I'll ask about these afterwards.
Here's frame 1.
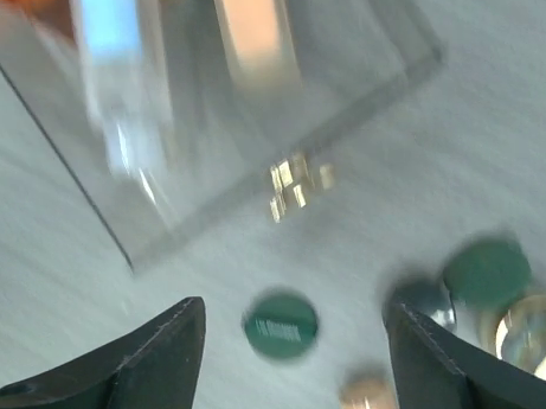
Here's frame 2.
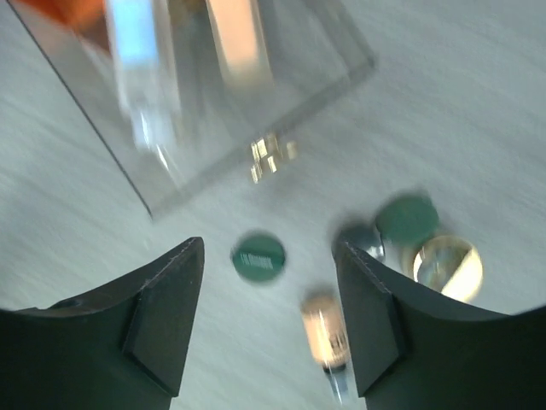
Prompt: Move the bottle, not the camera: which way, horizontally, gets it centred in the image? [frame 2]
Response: Right

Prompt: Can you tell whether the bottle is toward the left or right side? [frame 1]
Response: Left

